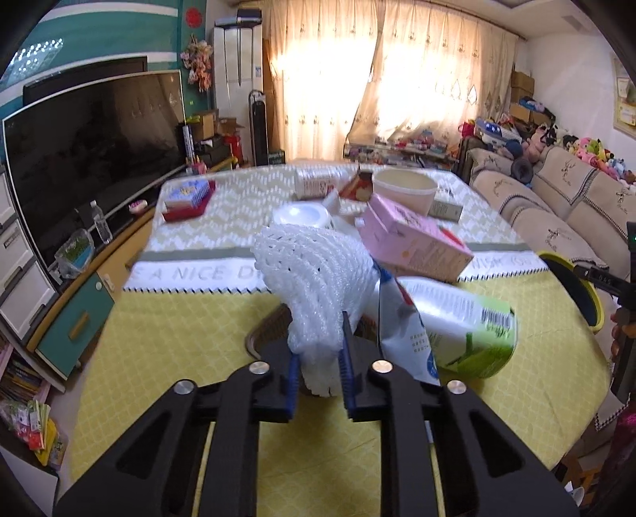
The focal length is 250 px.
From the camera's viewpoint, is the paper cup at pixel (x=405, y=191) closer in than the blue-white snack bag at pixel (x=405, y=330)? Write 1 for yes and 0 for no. 0
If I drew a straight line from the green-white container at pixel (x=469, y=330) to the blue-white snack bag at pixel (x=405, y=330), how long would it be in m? approximately 0.051 m
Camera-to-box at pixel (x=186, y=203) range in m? approximately 0.328 m
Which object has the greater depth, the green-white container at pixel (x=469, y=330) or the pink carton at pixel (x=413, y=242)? the pink carton
